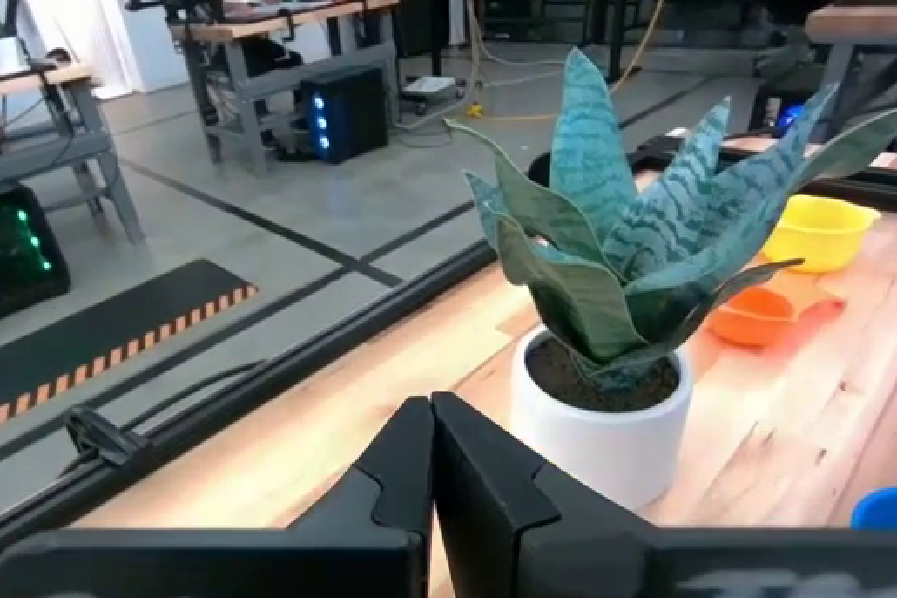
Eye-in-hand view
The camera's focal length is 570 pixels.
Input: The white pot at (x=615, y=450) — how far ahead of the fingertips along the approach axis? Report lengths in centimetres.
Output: 15.8 centimetres
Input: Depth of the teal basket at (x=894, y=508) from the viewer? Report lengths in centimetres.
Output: 26.2 centimetres
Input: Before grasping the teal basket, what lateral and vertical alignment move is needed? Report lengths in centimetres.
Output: right by 23.3 centimetres, then down by 11.7 centimetres
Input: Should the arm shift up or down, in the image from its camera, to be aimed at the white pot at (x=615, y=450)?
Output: down
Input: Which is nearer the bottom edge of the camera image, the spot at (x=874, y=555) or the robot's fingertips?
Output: the spot at (x=874, y=555)
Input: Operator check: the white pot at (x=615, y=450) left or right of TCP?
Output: right
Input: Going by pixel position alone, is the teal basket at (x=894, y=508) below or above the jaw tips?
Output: below
